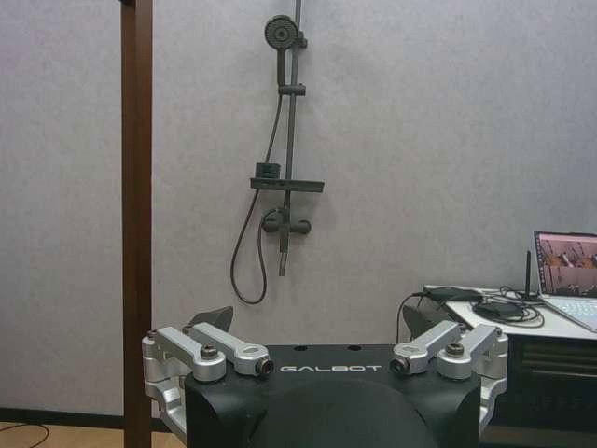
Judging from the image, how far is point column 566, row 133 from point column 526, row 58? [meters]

0.33

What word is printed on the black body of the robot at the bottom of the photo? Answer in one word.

GALBOT

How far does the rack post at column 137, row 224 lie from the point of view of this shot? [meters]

0.66

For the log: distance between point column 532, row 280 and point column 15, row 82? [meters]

2.15

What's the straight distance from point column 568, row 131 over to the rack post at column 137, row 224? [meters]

1.58

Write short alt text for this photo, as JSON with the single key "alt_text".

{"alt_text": "A robot's black body and silver gripper linkages in front of a grey wall with a dark shower set, with a laptop and cables on a table to the right."}

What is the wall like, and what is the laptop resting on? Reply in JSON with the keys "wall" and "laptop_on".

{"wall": "plain light grey", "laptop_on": "a white tabletop"}

